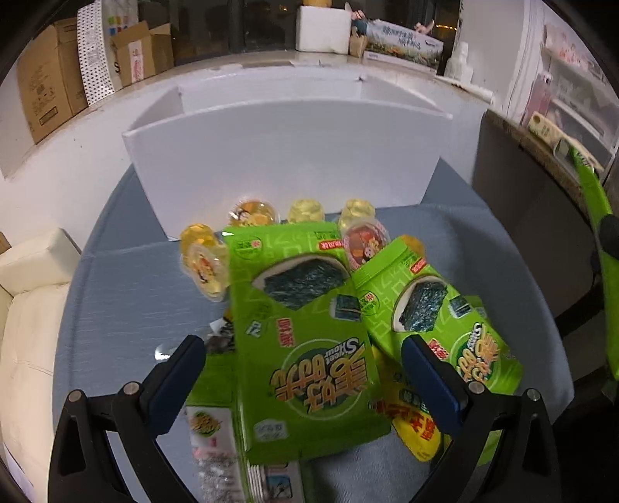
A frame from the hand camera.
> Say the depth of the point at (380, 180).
About 21.5 cm from the camera.
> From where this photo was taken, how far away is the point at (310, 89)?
The point at (310, 89) sits about 28.3 cm away.
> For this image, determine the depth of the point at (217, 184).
I'd estimate 17.4 cm.
